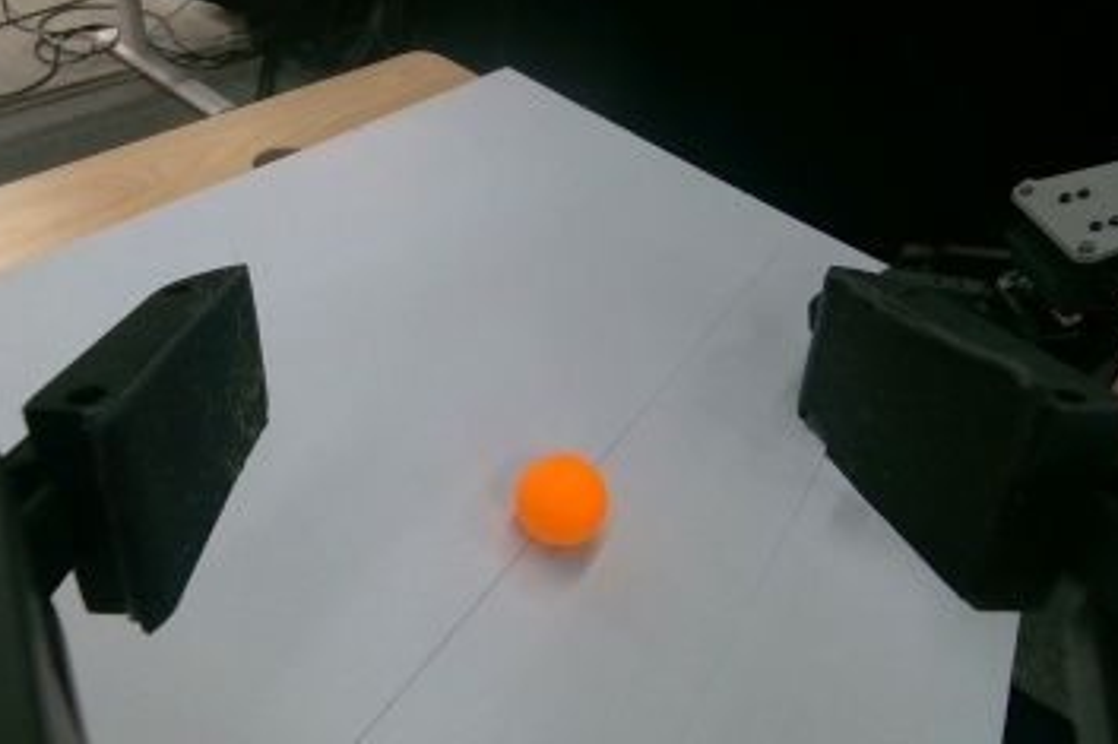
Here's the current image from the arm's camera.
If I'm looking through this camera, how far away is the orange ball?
About 28.6 centimeters.

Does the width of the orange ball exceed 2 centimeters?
Yep.

